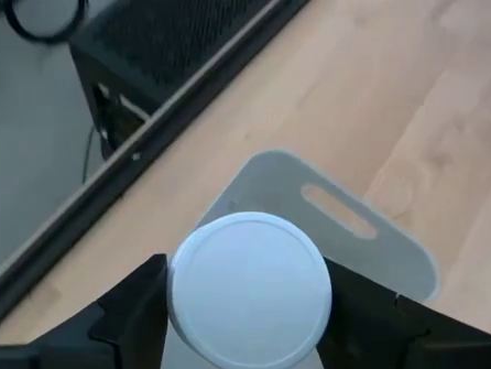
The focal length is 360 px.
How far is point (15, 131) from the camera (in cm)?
124.8
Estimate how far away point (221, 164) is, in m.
0.320
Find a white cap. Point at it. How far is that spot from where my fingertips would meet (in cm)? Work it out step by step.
Where the fingertips would meet: pixel (231, 264), depth ≈ 11.0 cm
White cap: pixel (250, 285), depth ≈ 7.8 cm
Ahead = object depth - fingertip depth = 7.8 - 11.0 = -3.2 cm
Right of the fingertips ≈ 0.1 cm
Down from the fingertips ≈ -0.1 cm
Straight-line distance = √(ahead² + right² + down²) = √((-3.2)² + 0.1² + (-0.1)²) = 3.2 cm
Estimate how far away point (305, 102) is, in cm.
35.3
